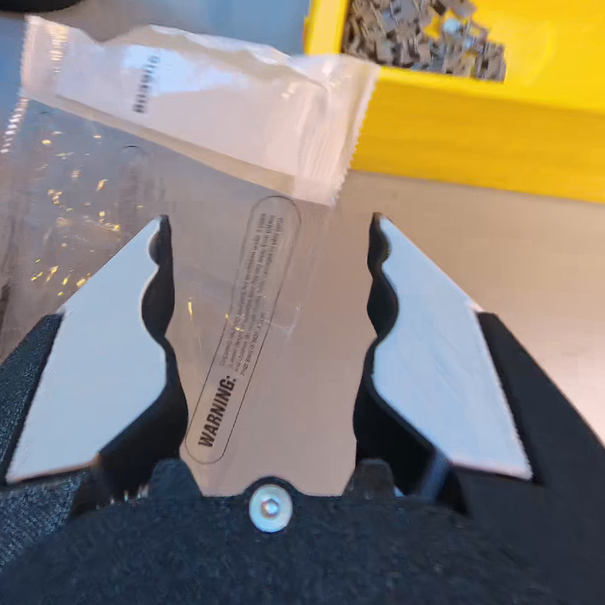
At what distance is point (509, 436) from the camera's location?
0.071 metres

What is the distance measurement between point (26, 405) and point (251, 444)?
0.497 feet

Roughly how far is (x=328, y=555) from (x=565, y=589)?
0.029 metres

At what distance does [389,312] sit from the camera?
98mm

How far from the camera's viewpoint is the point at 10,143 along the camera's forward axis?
21.3 cm

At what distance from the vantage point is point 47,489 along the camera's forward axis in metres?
0.058

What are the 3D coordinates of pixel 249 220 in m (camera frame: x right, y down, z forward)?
(-0.032, -0.049, 0.214)

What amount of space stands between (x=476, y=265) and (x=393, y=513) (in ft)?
0.625

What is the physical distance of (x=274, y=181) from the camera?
136 millimetres

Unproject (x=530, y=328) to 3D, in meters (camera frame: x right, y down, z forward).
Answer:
(0.118, 0.011, 0.219)

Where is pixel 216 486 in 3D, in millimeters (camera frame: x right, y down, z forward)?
(-45, 90, 206)

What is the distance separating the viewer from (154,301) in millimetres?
94

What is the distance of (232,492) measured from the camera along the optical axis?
206mm

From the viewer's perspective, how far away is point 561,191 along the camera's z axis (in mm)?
211

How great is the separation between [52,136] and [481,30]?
26.5 centimetres

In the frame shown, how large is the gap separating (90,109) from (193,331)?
0.388 ft

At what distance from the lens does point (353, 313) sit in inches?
8.49
